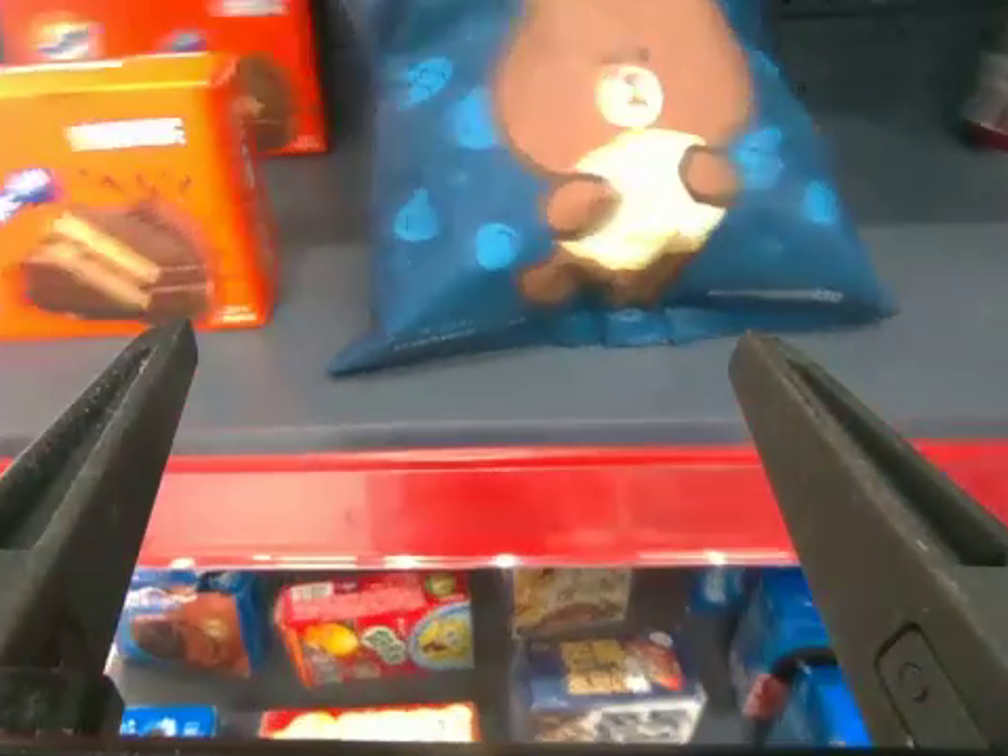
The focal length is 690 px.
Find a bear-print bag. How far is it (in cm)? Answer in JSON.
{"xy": [607, 209], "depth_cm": 22.0}
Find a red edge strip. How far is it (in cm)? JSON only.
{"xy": [560, 506], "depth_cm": 22.8}
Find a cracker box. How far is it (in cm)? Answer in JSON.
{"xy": [22, 201], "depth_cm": 24.5}
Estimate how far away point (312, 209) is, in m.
0.353
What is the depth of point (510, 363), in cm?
25.2
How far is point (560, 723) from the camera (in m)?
0.419
